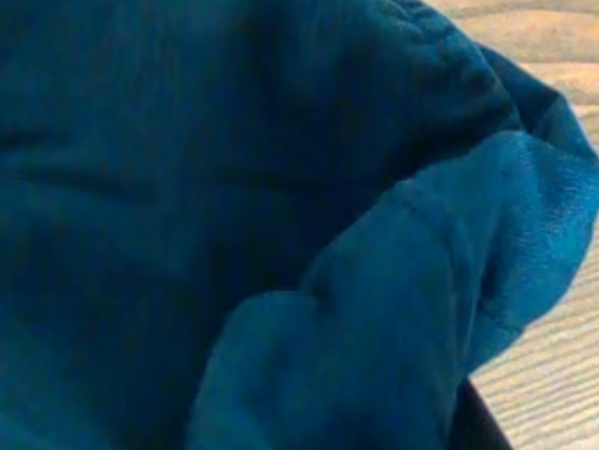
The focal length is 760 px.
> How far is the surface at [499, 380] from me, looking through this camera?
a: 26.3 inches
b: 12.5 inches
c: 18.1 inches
b
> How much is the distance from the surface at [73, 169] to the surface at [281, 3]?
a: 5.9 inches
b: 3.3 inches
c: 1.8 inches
b
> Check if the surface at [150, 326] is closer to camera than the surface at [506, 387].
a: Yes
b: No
a
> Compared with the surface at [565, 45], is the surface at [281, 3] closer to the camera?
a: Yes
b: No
a
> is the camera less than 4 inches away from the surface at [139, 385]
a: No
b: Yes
a
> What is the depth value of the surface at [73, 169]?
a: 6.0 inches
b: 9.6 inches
b
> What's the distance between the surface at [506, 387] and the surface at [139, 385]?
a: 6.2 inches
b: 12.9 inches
a
